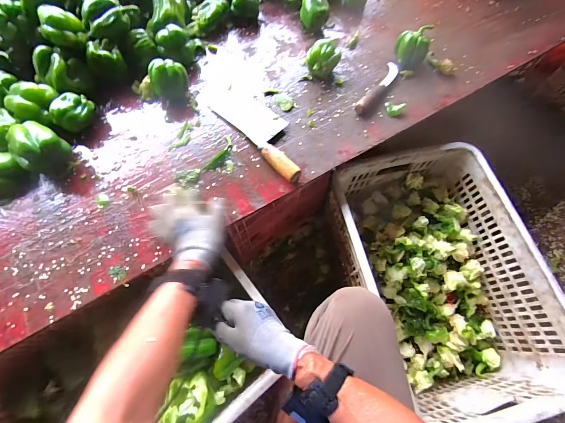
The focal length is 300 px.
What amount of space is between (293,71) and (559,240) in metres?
0.922

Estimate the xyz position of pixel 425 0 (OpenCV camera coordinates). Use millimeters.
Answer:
(380, -560, 784)

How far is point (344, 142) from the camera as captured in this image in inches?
23.89

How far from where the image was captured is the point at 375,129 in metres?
0.618

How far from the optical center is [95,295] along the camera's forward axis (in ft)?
1.571

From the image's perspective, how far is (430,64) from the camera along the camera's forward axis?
68.9 cm

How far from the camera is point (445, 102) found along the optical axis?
63.7cm

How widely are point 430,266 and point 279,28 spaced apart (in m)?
0.682

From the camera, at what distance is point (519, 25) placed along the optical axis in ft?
2.425

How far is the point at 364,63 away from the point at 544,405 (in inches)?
29.35

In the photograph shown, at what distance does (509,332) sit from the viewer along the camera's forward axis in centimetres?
67.3

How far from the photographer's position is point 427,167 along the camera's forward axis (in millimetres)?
716

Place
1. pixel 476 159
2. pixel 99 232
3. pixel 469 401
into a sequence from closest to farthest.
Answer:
pixel 99 232
pixel 469 401
pixel 476 159

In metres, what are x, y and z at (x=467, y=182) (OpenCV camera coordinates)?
(0.440, -0.069, 0.703)

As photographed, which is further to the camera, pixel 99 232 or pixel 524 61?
pixel 524 61

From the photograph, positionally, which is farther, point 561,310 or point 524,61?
point 524,61

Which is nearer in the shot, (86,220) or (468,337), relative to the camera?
(86,220)

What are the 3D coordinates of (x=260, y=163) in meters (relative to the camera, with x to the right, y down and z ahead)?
(-0.043, -0.093, 0.570)

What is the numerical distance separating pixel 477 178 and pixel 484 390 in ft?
1.484

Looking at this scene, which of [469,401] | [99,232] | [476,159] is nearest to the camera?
[99,232]

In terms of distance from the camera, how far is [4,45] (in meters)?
0.602

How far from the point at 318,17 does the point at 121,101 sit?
0.485m

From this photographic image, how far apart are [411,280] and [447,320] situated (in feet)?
0.460
